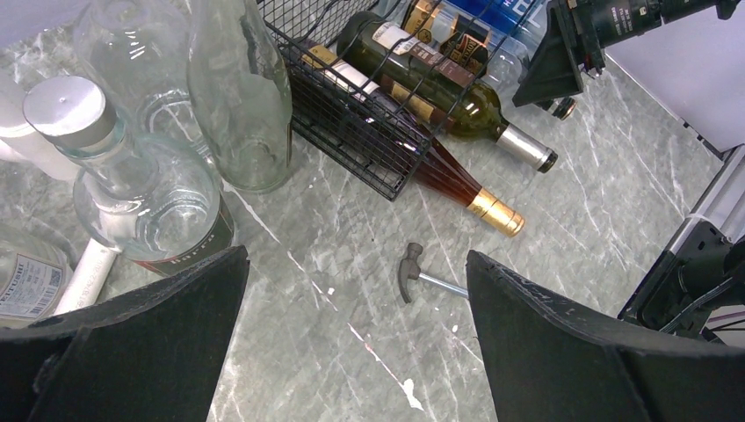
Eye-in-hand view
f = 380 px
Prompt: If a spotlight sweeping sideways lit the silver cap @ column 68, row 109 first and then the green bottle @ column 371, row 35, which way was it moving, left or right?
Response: Right

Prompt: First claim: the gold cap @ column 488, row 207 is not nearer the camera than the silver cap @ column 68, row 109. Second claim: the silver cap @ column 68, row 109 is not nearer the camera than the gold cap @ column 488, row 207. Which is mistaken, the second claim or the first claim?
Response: The second claim

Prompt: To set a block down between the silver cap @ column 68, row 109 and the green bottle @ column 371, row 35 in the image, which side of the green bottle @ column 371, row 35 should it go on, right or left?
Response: Left

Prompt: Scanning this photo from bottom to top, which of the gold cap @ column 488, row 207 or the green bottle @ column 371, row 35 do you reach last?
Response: The green bottle

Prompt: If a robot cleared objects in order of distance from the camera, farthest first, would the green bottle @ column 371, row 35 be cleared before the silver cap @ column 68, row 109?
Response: Yes

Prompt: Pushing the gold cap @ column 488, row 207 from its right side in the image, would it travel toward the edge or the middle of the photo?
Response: The middle

